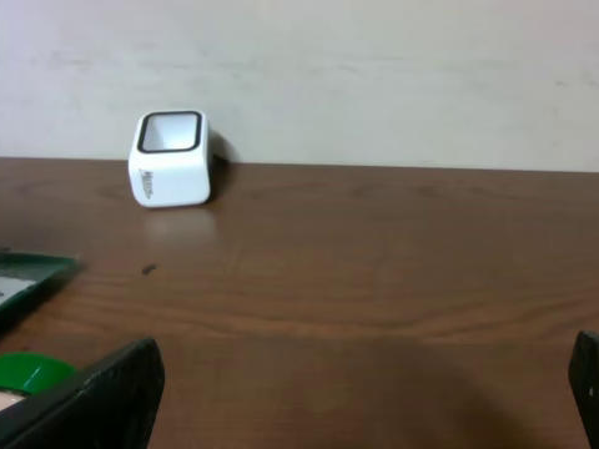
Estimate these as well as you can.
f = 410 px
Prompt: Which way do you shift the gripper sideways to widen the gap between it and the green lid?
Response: right

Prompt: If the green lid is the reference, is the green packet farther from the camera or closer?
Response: farther

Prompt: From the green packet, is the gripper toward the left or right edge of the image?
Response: right

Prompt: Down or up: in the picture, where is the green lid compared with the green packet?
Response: down

